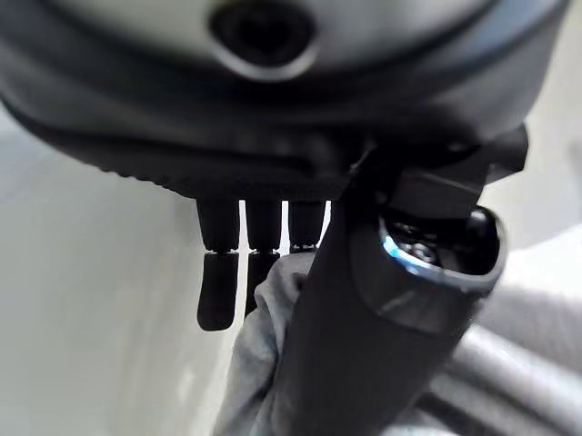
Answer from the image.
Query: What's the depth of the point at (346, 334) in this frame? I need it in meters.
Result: 0.07 m
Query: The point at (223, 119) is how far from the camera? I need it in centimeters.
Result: 5 cm
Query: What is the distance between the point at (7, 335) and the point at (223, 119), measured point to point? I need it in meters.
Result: 0.14 m
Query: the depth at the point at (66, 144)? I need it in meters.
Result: 0.06 m
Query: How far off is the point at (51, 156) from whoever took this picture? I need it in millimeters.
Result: 128 mm
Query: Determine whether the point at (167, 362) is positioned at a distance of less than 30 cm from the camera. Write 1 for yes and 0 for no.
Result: 1
